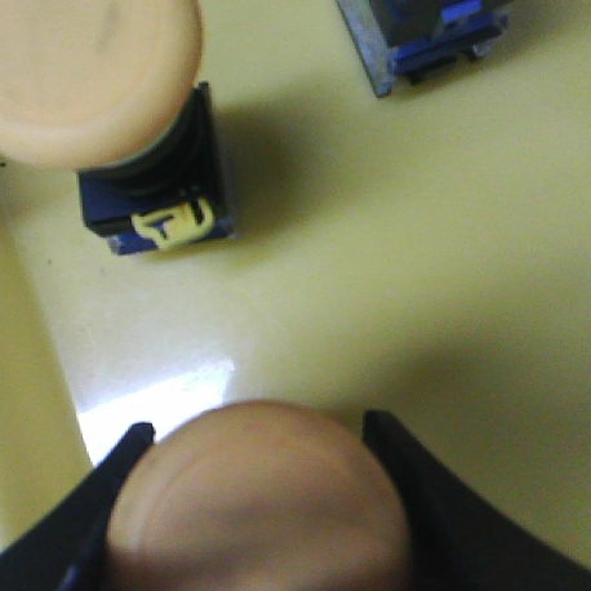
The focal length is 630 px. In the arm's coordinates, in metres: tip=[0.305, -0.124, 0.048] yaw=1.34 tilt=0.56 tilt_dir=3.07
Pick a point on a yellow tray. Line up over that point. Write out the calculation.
Yellow tray: pixel (448, 261)
Going straight down, the gripper lands at: (270, 469)
Error right in the picture ≈ 0.041 m
Error up in the picture ≈ 0.047 m
Picture right, in the arm's axes = (cos(yaw), sin(yaw)) = (cos(1.34), sin(1.34)) = (0.229, 0.973)
Picture up, in the arm's axes = (-sin(yaw), cos(yaw)) = (-0.973, 0.229)
Move = error right × picture right + error up × picture up = 0.041 × (0.229, 0.973) + 0.047 × (-0.973, 0.229) = (-0.036, 0.051) m
New position = tip + move = (0.305, -0.124) + (-0.036, 0.051) = (0.269, -0.073) m
Distance to move = √((-0.036)² + 0.051²) = 0.062 m
Lined up before moving (within 0.02 m)? 0.062 ≥ 0.02, so no
